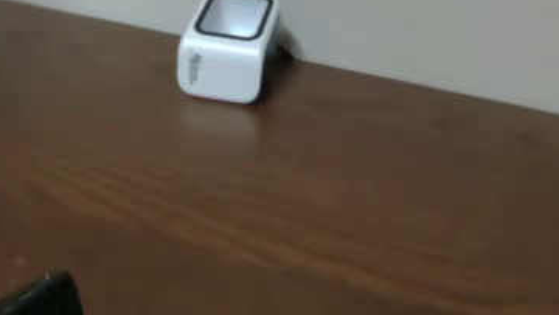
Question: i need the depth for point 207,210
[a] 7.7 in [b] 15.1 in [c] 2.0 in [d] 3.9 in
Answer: [b]

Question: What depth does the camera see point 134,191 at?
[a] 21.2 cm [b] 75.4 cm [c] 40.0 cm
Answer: [c]

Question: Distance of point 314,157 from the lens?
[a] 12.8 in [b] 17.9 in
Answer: [b]

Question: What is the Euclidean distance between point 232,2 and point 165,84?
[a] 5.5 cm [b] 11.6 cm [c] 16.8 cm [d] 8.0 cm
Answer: [b]

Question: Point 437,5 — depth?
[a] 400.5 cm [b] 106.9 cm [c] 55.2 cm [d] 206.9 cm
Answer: [c]

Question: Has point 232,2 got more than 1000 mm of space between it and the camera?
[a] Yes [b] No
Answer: [b]

